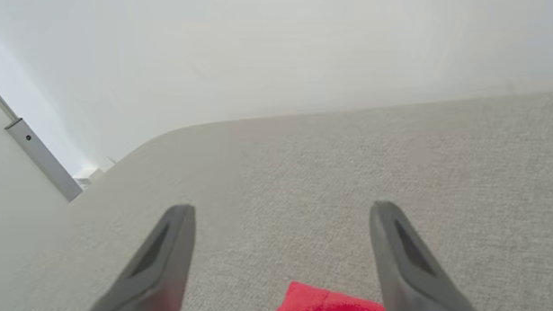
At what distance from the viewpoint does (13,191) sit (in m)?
1.09

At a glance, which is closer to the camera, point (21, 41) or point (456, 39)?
point (456, 39)

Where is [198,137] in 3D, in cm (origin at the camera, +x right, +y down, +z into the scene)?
(-9.6, -2.1, 55.5)

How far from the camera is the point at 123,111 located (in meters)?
0.95

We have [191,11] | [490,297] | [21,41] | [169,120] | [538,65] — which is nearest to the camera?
[490,297]

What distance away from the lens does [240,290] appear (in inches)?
10.83

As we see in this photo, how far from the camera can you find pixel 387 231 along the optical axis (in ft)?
0.31

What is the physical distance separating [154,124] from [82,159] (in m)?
0.38

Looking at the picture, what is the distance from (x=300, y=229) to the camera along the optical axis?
301mm

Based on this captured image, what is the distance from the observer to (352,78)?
1.989 ft

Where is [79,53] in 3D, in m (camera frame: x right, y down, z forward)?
(-0.392, -0.203, 0.904)

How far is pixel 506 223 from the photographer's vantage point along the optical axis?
23.3 cm

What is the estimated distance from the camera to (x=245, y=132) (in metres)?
0.51

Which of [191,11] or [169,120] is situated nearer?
[191,11]

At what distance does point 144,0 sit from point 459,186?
61.5 cm

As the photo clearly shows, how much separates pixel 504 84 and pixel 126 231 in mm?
440

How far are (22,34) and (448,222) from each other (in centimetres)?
100.5

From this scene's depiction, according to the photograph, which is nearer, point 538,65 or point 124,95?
point 538,65

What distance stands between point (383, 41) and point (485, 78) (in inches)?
5.07

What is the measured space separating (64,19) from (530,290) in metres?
0.90

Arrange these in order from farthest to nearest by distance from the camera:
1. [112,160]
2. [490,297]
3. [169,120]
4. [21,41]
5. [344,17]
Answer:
1. [112,160]
2. [21,41]
3. [169,120]
4. [344,17]
5. [490,297]

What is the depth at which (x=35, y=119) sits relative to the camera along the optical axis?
1.12m

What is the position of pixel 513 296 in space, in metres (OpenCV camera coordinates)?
(0.110, 0.065, 0.196)
